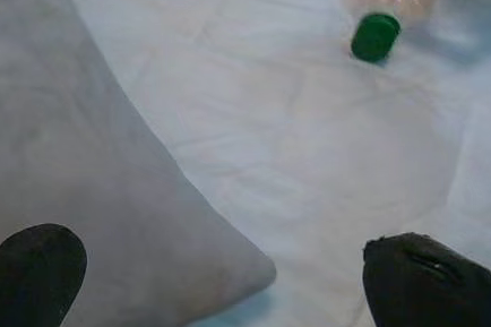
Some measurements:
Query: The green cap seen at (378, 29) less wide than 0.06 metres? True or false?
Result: True.
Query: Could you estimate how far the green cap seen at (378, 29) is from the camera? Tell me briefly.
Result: It's about 0.332 metres away.
